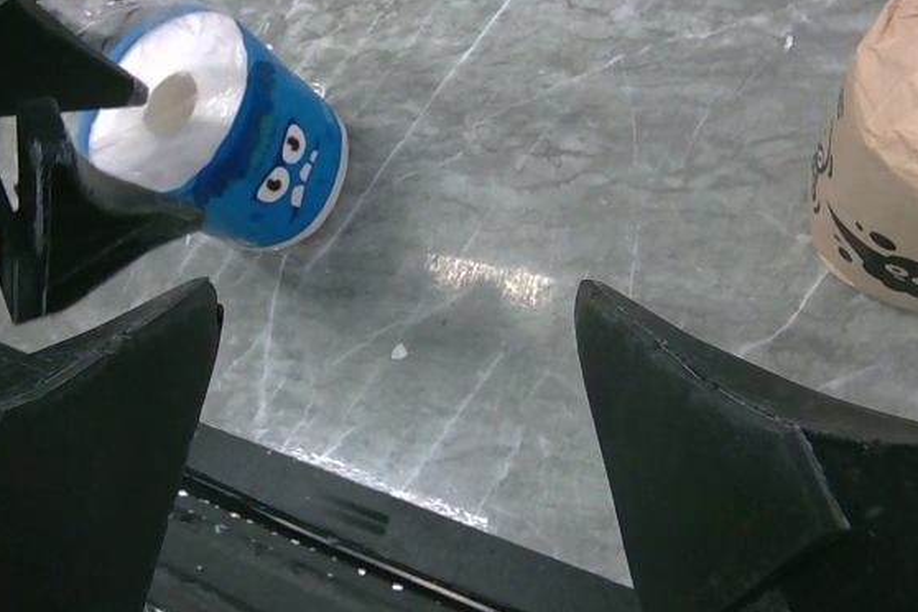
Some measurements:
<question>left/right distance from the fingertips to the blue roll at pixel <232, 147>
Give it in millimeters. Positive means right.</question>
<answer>-86</answer>
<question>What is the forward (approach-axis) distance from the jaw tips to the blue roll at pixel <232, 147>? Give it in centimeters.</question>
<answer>14.6</answer>
